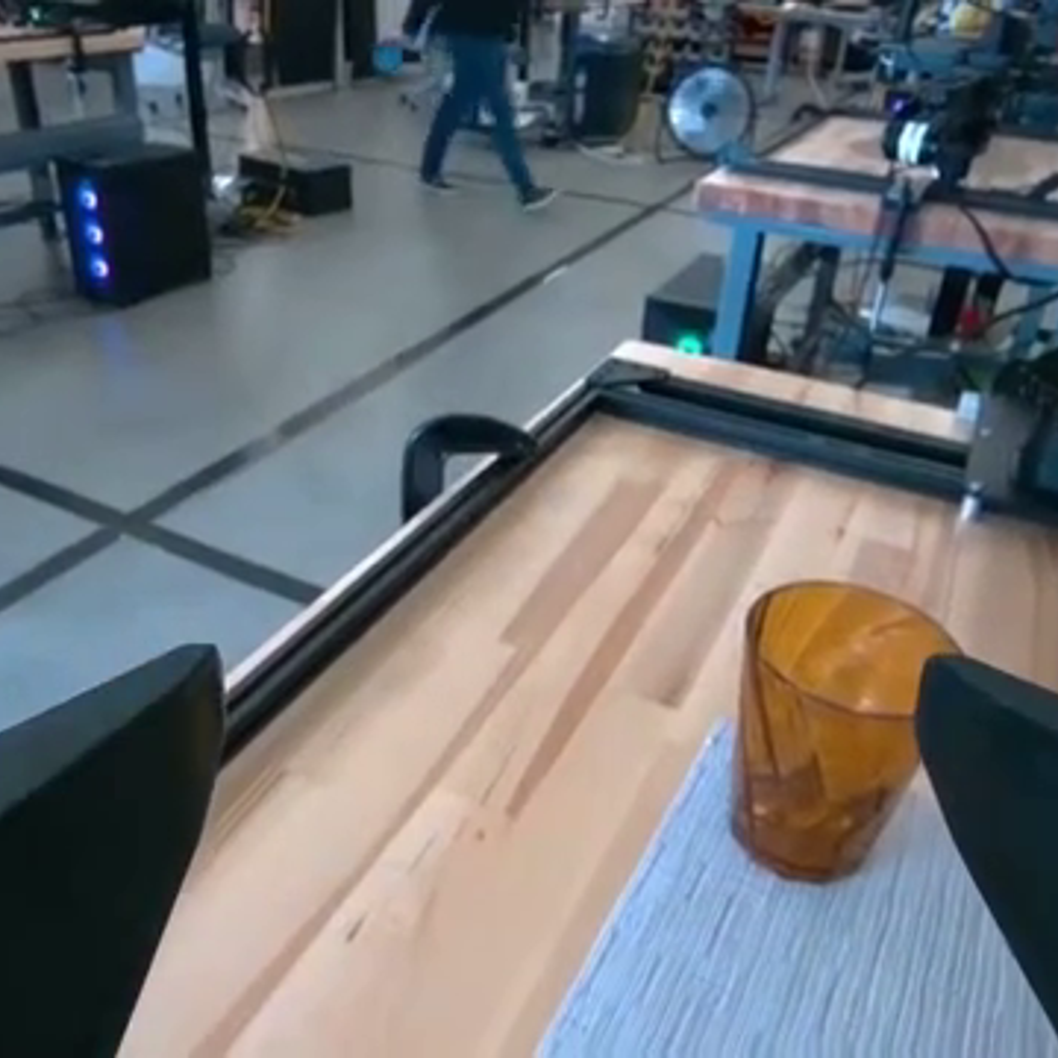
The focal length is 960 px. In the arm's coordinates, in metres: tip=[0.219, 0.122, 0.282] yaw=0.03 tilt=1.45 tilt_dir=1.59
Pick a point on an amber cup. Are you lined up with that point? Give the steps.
Amber cup: at (830, 730)
Spot straight below the gripper: below the picture
Offset right in the picture ≈ 0.126 m
Offset up in the picture ≈ 0.217 m
Picture right, in the arm's axes = (cos(yaw), sin(yaw)) = (cos(0.03), sin(0.03)) = (1.000, 0.030)
Picture up, in the arm's axes = (-sin(yaw), cos(yaw)) = (-0.030, 1.000)
Move = offset right * picture right + offset up * picture up = 0.126 * (1.000, 0.030) + 0.217 * (-0.030, 1.000) = (0.119, 0.221) m
Goal = tip + move = (0.219, 0.122) + (0.119, 0.221) = (0.338, 0.343) m
Distance to move = sqrt(0.119^2 + 0.221^2) = 0.251 m
Lined up (within 0.02 m)? 0.251 >= 0.02, so no
